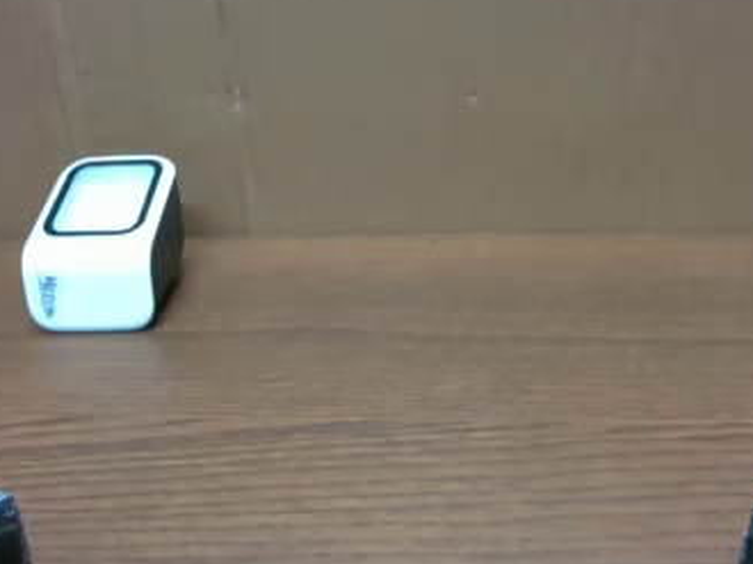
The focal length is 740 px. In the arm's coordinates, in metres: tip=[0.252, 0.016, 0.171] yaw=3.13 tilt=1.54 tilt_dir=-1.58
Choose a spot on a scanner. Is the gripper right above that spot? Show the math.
Scanner: pixel (106, 245)
Going straight down, the gripper lands: below the image
Error right in the image ~ -0.194 m
Error up in the image ~ 0.380 m
Image right, in the arm's axes = (cos(yaw), sin(yaw)) = (cos(3.13), sin(3.13)) = (-1.000, 0.012)
Image up, in the arm's axes = (-sin(yaw), cos(yaw)) = (-0.012, -1.000)
Move = error right * image right + error up * image up = -0.194 * (-1.000, 0.012) + 0.380 * (-0.012, -1.000) = (0.189, -0.382) m
Goal = tip + move = (0.252, 0.016) + (0.189, -0.382) = (0.441, -0.366) m
Distance to move = sqrt(0.189**2 + (-0.382)**2) = 0.426 m
Lined up (within 0.02 m)? 0.426 >= 0.02, so no
